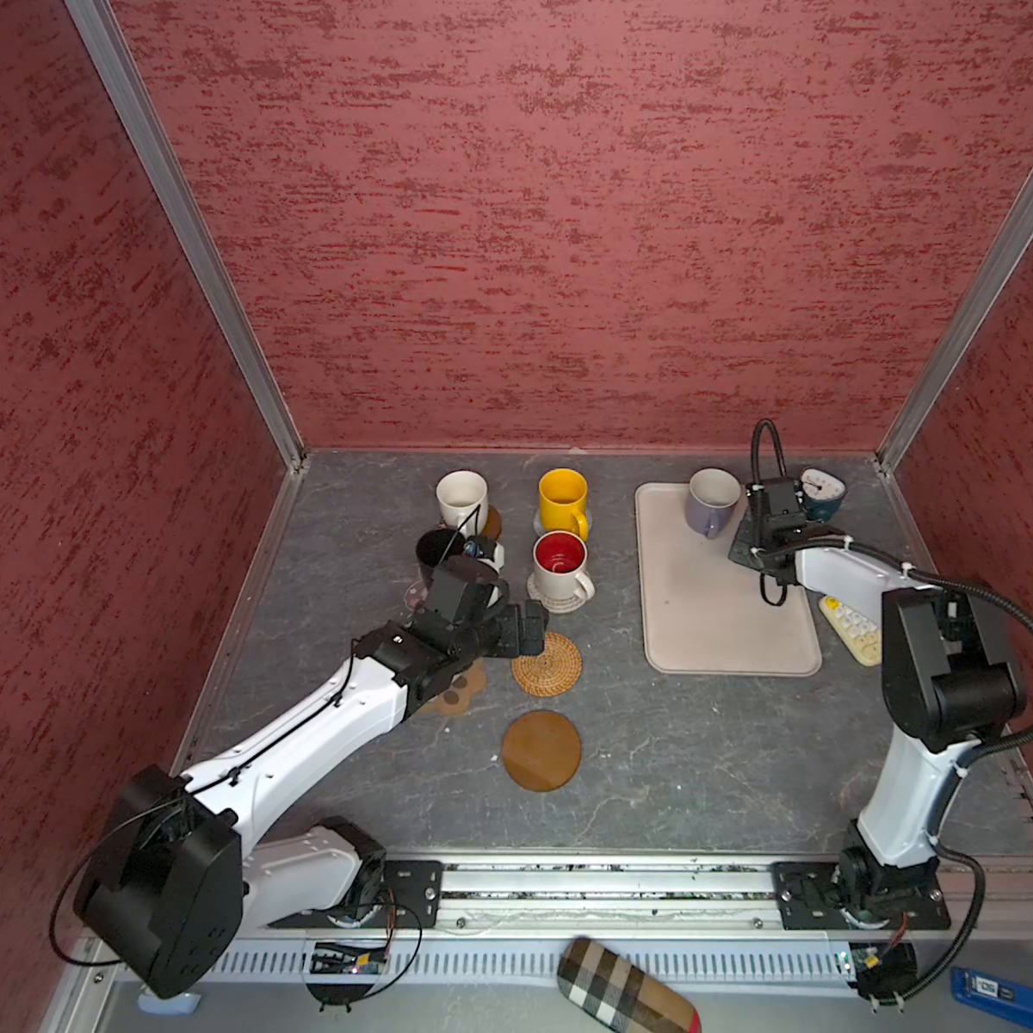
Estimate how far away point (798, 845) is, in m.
0.801
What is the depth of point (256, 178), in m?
0.868
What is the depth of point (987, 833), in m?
0.811
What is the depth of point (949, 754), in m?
0.548
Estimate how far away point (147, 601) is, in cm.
84.7
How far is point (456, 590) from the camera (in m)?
0.629
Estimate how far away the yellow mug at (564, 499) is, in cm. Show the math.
Opposite edges: (564, 465), (564, 533)
Real size ≈ 11.8 cm
Apparent size = 533 - 465 = 68 px
Focal length ≈ 620 px
Depth = focal length × real size / apparent size = 620 × 11.8 / 68 = 107.6 cm
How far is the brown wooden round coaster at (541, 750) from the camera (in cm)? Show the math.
Opposite edges: (511, 720), (571, 779)
Real size ≈ 11.5 cm
Apparent size = √((571 - 511)² + (779 - 720)²) = 84 px
Depth = focal length × real size / apparent size = 620 × 11.5 / 84 = 84.9 cm
